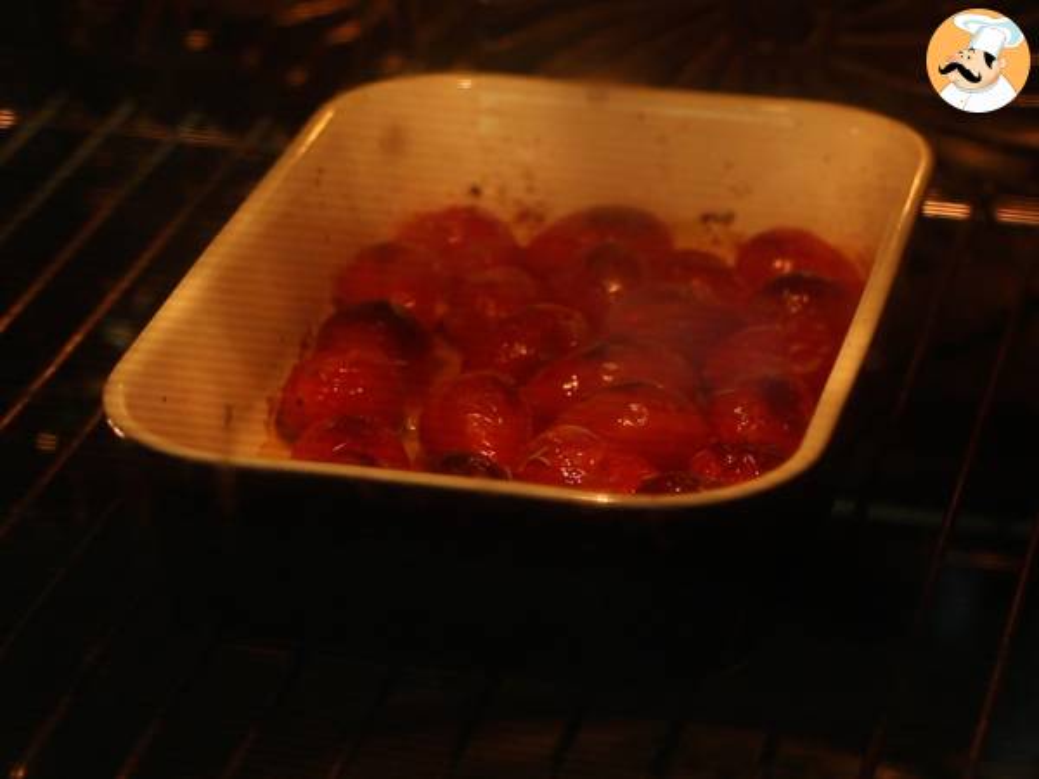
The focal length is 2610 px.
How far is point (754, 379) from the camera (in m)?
0.630
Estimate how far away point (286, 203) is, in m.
0.685
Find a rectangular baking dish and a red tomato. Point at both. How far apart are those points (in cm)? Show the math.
Rectangular baking dish: at (513, 179), depth ≈ 72.9 cm
Red tomato: at (605, 374), depth ≈ 62.9 cm
Difference across the image ≈ 6.0 cm
Depth difference = 72.9 - 62.9 = 10.0 cm
Straight-line distance = √(difference across the image² + depth difference²) = √(6.0² + 10.0²) = 11.7 cm
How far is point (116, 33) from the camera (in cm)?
77.3
